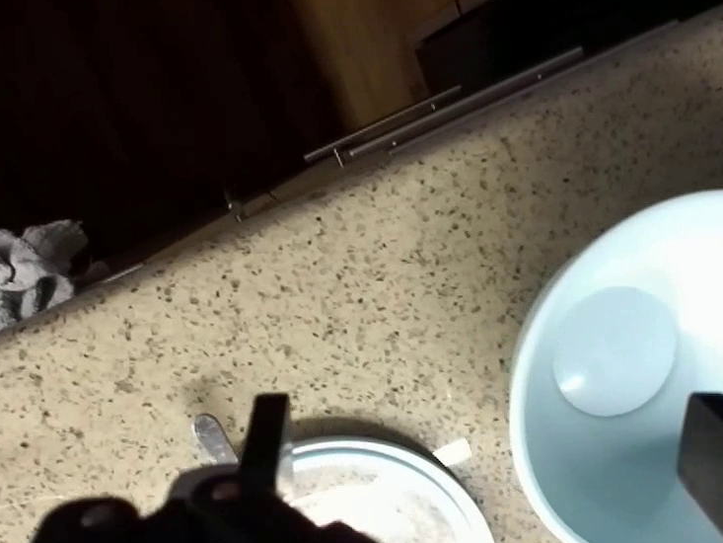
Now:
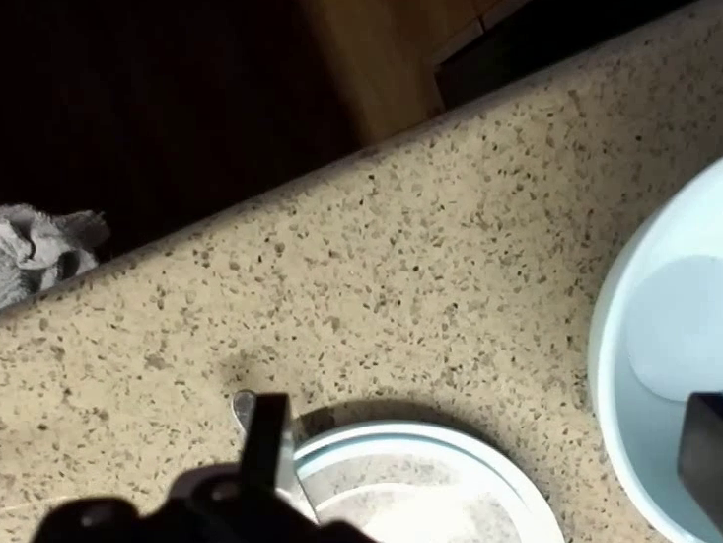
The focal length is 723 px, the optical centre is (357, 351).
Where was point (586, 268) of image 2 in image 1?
[517, 298]
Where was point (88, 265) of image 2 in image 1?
[64, 289]
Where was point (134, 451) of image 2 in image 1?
[107, 465]
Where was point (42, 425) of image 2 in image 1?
[24, 443]
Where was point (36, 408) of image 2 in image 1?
[18, 428]
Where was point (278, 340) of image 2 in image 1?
[235, 366]
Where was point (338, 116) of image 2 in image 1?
[322, 91]
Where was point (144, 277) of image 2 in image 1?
[112, 312]
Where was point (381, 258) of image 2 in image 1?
[328, 291]
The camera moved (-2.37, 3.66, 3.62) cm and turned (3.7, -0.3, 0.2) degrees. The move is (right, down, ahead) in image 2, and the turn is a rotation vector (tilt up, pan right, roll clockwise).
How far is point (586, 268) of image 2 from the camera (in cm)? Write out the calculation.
Same point in image 1: (517, 298)
Lens distortion: small
With the camera's turn undone = (517, 298) rotated by (-3.7, 0.3, -0.2) degrees = (520, 344)
Disparity in y = 344 - 268 = 76 px
Pixels from centre = 344 - 351 = -7 px
Depth = (focal length * move down - pixels from centre * move ahead) / disparity = (723 * 3.66 - (-7) * 3.62) / 76 = (2646.18 - (-25.34)) / 76 = 2671.52 / 76 = 35.2 cm
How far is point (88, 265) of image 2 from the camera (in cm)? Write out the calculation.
Same point in image 1: (64, 289)
Lens distortion: small
With the camera's turn undone = (64, 289) rotated by (-3.7, 0.3, -0.2) degrees = (69, 337)
Disparity in y = 337 - 265 = 72 px
Pixels from centre = 337 - 351 = -14 px
Depth = (focal length * move down - pixels from centre * move ahead) / disparity = (723 * 3.66 - (-14) * 3.62) / 72 = (2646.18 - (-50.68)) / 72 = 2696.86 / 72 = 37.5 cm
